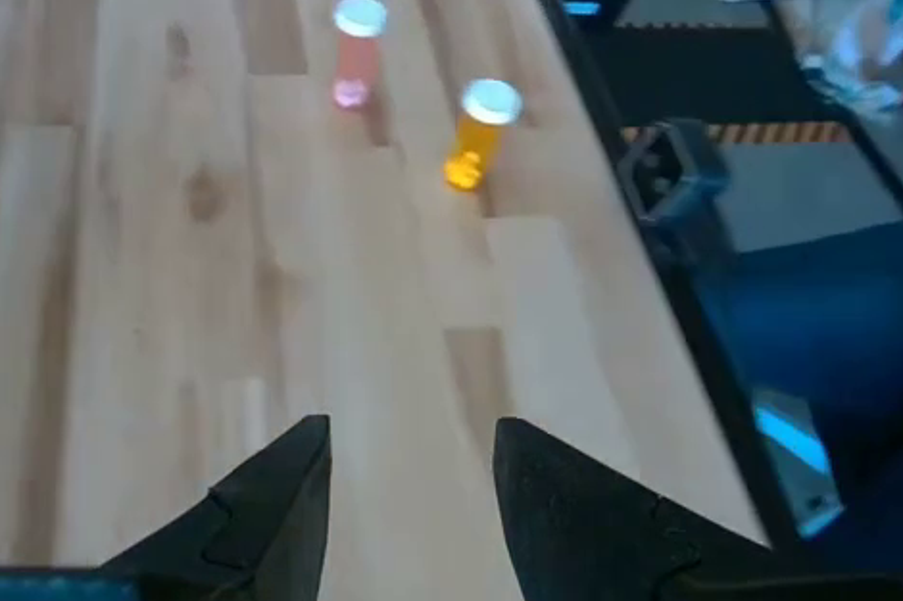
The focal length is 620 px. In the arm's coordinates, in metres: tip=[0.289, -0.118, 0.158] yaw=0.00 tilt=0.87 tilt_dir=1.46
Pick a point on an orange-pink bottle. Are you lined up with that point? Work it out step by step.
Orange-pink bottle: at (352, 91)
Going straight down, the gripper lands at: (340, 590)
Gap right in the picture ≈ -0.001 m
Gap up in the picture ≈ 0.286 m
Picture right, in the arm's axes = (cos(yaw), sin(yaw)) = (cos(0.00), sin(0.00)) = (1.000, 0.000)
Picture up, in the arm's axes = (-sin(yaw), cos(yaw)) = (0.000, 1.000)
Move = gap right * picture right + gap up * picture up = -0.001 * (1.000, 0.000) + 0.286 * (0.000, 1.000) = (-0.001, 0.286) m
Target = tip + move = (0.289, -0.118) + (-0.001, 0.286) = (0.288, 0.168) m
Length of the move = sqrt((-0.001)^2 + 0.286^2) = 0.286 m
Lined up (within 0.02 m)? 0.286 >= 0.02, so no
